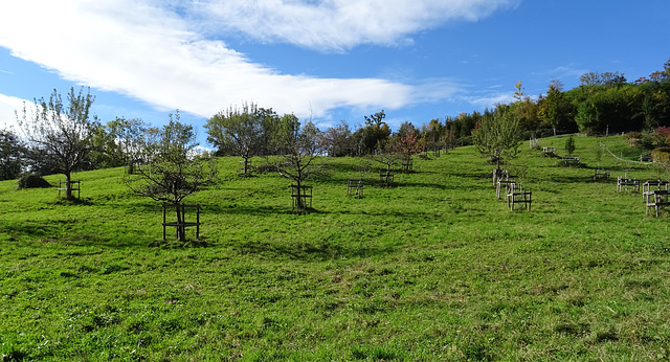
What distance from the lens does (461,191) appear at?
115ft

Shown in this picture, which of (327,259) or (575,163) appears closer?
(327,259)

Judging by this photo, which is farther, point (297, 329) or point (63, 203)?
point (63, 203)

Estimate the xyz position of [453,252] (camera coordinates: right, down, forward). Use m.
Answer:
(5.50, 3.32, 16.12)

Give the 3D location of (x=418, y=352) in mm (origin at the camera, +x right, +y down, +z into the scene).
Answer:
(1718, 3533, 7191)

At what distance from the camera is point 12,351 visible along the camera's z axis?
24.6 feet

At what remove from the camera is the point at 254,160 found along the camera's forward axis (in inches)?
2231

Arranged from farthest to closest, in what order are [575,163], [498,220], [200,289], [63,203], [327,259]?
1. [575,163]
2. [63,203]
3. [498,220]
4. [327,259]
5. [200,289]

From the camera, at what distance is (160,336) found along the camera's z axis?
339 inches

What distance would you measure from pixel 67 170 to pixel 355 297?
34.4 metres

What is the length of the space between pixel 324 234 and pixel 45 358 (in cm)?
1445

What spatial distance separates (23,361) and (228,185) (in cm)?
3324

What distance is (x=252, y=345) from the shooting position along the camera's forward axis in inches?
316

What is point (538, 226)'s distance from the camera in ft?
68.3

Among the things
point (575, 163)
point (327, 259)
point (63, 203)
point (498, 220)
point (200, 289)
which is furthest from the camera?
point (575, 163)

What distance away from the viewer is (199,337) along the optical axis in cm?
847

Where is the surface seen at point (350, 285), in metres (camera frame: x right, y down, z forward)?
(0.55, 3.79, 12.68)

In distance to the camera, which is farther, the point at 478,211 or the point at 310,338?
the point at 478,211

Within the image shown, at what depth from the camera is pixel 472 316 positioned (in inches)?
355

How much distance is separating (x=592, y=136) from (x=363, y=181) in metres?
66.9

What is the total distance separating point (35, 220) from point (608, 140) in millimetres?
88892

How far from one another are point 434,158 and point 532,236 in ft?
149

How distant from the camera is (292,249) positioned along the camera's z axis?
18.3 meters
